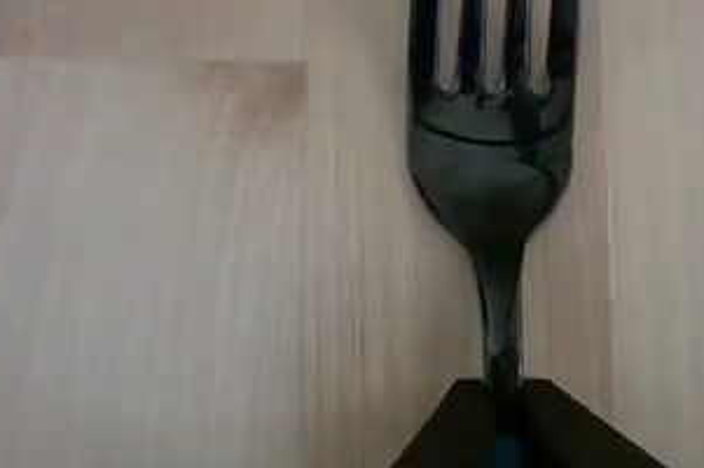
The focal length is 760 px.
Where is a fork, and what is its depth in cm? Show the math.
Position in the image: (492, 129)
Edges: (411, 120), (572, 130)
Size in the image = sqrt((572 - 411)^2 + (130 - 120)^2) = 161 px
Real size ≈ 2.4 cm
Depth = focal length * real size / size in the image = 760 * 2.4 / 161 = 11.3 cm
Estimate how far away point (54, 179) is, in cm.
10.9
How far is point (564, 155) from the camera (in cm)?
11.4
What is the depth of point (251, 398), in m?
0.108
